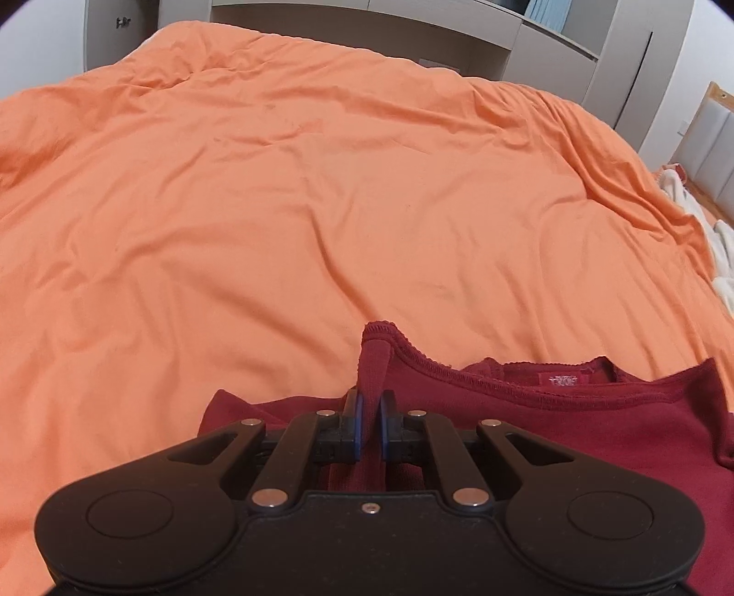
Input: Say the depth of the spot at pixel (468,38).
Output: 1.290 m
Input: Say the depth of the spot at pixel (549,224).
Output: 0.435 m
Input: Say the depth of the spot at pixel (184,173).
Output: 0.328 m
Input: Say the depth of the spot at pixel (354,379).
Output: 0.221 m
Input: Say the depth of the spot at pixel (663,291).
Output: 0.406 m
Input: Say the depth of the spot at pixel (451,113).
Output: 0.595 m
